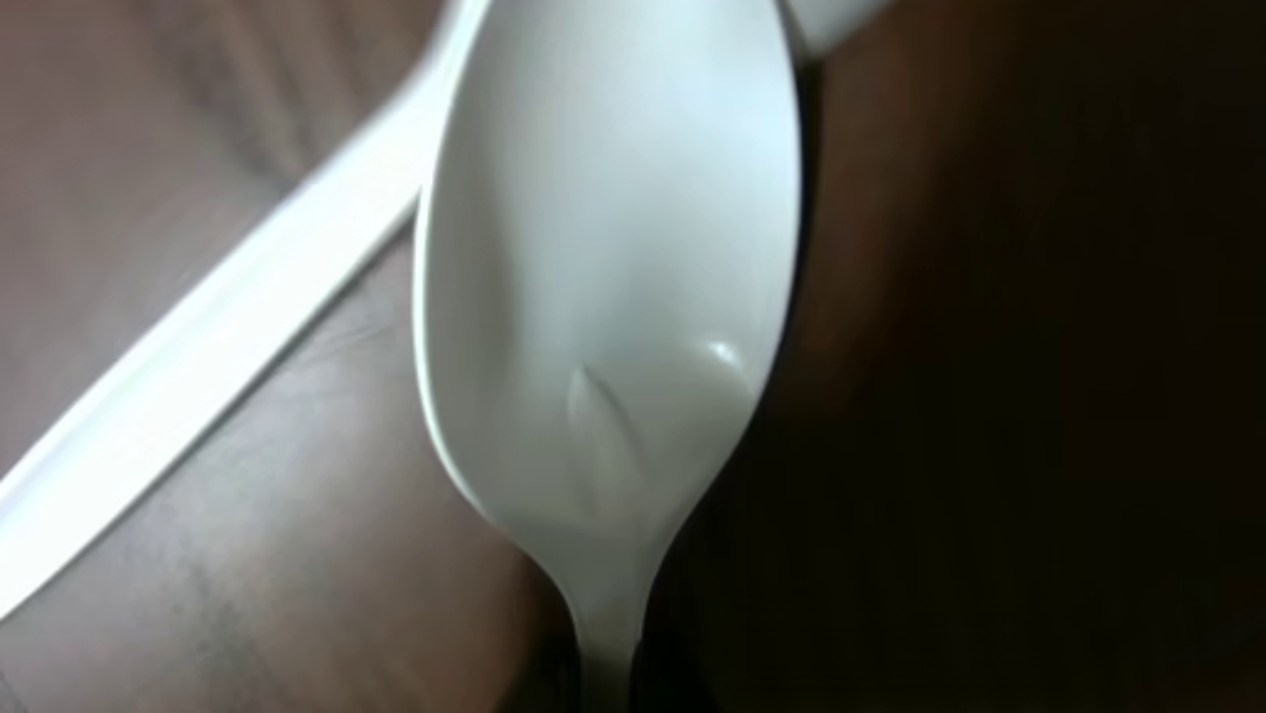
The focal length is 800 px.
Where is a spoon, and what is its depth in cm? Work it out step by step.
Location: (608, 207)
Endpoints: (419, 375), (758, 394)
Size in the image = √((758 - 419)² + (394 - 375)²) = 340 px
Physical size ≈ 3.6 cm
Depth = focal length × physical size / size in the image = 800 × 3.6 / 340 = 8.5 cm
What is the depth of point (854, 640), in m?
0.096
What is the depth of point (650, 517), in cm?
9.1
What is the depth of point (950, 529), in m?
0.091
